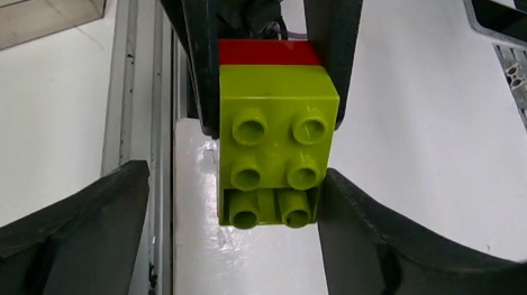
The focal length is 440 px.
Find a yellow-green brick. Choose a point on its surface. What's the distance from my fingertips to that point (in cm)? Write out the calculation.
Where the fingertips would meet: pixel (228, 175), depth ≈ 14.9 cm
Yellow-green brick: pixel (280, 110), depth ≈ 11.8 cm
Ahead = object depth - fingertip depth = 11.8 - 14.9 = -3.1 cm
Right of the fingertips ≈ 1.5 cm
Down from the fingertips ≈ -2.1 cm
Distance = sqrt(ahead^2 + right^2 + down^2) = sqrt((-3.1)^2 + 1.5^2 + (-2.1)^2) = 4.0 cm
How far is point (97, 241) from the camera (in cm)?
10.5
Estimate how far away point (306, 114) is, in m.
0.12
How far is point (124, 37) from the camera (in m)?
0.47
